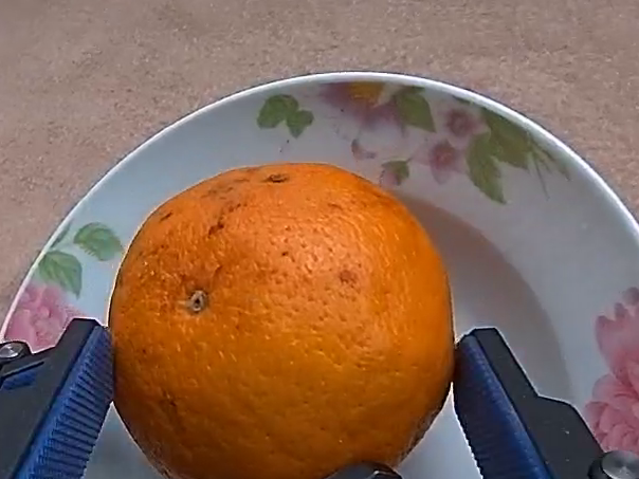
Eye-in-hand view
please estimate depth for the large orange @ 281,324
4.0 inches.
What would you say the width of the large orange @ 281,324 is?
2.5 inches.
